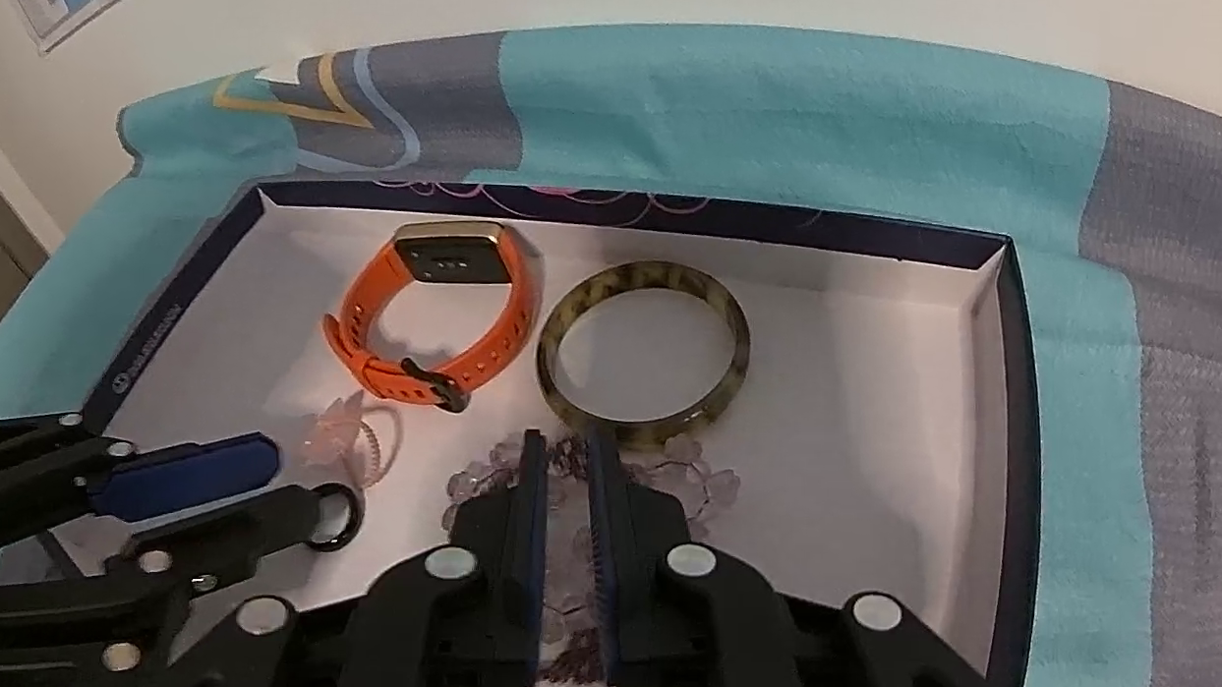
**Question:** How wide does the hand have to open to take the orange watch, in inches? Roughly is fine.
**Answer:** 3 inches

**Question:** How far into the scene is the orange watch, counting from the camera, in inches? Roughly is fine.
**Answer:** 8 inches

